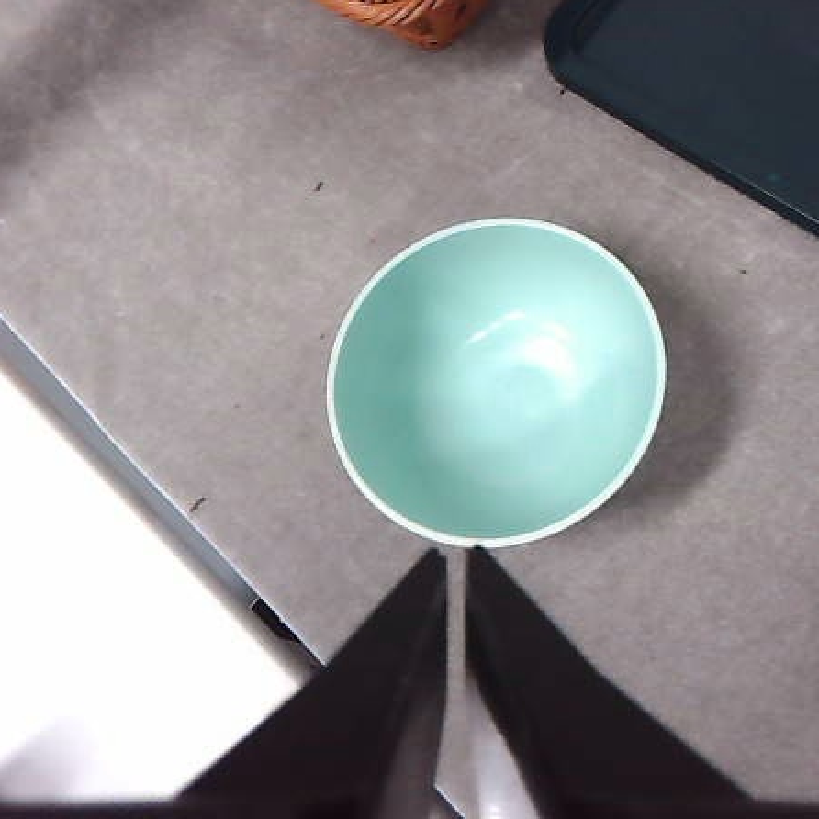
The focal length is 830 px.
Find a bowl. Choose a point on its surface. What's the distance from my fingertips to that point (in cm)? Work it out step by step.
Where the fingertips would meet: pixel (458, 574), depth ≈ 12.3 cm
Bowl: pixel (496, 373), depth ≈ 34.4 cm
Ahead = object depth - fingertip depth = 34.4 - 12.3 = 22.1 cm
Right of the fingertips ≈ 1.8 cm
Down from the fingertips ≈ -3.1 cm
Distance = √(ahead² + right² + down²) = √(22.1² + 1.8² + (-3.1)²) = 22.4 cm
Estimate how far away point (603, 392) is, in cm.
32.4
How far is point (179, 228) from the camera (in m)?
0.41
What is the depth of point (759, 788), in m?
0.28
